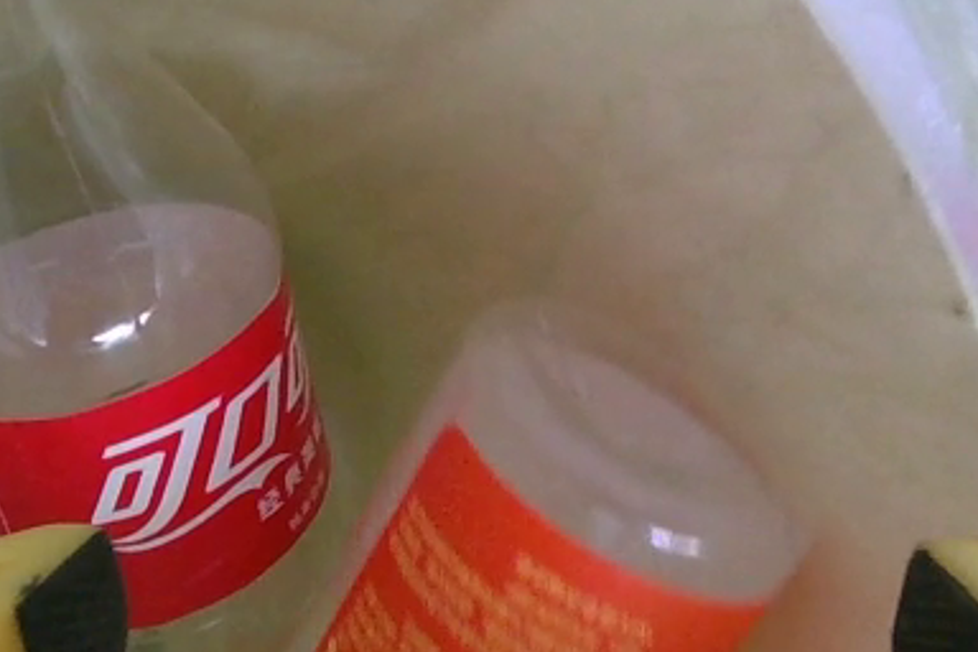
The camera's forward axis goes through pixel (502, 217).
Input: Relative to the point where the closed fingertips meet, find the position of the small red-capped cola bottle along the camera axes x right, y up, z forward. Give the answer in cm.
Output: (-6.3, 2.5, 5.1)
